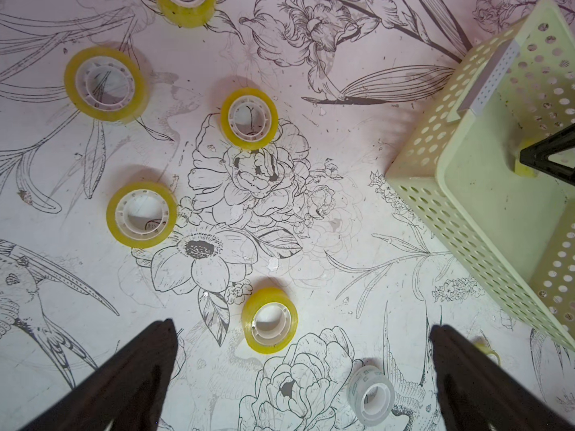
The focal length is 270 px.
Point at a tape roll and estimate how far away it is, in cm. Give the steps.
Position in the image: (268, 316)
Opposite edges: (243, 326), (297, 313)
Apparent span = √((297 − 243)² + (326 − 313)²) = 56 px
Actual span ≈ 4.7 cm
Distance = focal length × actual span / apparent span = 270 × 4.7 / 56 = 22.7 cm
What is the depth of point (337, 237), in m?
0.271
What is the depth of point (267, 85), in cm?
24.5
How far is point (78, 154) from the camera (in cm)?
19.9
